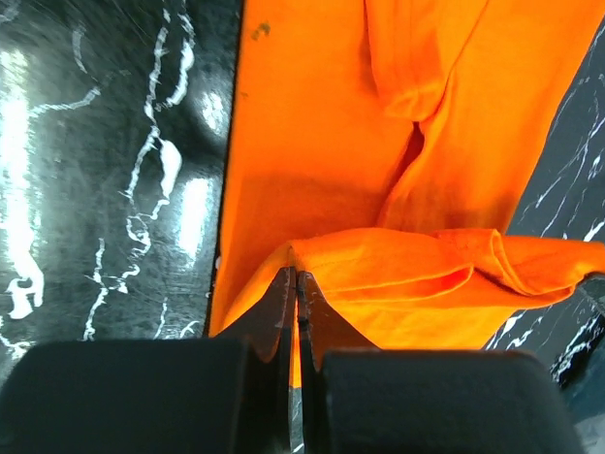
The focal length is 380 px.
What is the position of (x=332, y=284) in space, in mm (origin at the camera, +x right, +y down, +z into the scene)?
(13, 25, 162)

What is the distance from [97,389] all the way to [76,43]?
15.3 centimetres

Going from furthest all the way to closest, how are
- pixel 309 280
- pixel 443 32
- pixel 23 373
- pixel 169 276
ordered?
pixel 169 276
pixel 443 32
pixel 309 280
pixel 23 373

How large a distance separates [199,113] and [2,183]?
85 mm

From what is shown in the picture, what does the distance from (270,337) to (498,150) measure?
0.216 metres

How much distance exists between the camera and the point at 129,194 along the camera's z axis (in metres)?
0.174

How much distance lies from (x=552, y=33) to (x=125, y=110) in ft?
0.737

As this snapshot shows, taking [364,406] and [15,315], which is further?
[15,315]

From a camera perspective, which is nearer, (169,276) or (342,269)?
(342,269)

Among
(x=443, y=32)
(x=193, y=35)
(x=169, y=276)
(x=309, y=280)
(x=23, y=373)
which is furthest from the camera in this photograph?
(x=169, y=276)

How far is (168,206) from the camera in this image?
0.602 feet

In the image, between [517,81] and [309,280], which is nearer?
[309,280]

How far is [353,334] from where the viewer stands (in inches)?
3.28

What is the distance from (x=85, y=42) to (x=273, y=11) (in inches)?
2.91

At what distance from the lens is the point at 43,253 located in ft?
0.564

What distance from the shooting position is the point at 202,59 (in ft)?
0.520

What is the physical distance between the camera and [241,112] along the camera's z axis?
171 mm

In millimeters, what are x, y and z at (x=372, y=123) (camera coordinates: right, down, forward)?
(37, -54, 197)

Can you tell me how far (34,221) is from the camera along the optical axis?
164 millimetres

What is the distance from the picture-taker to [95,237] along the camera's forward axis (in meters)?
0.177

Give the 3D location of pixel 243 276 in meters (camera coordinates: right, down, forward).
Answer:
(-0.032, 0.027, 0.208)

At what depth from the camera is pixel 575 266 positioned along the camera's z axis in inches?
8.24

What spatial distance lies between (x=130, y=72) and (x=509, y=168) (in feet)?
0.745
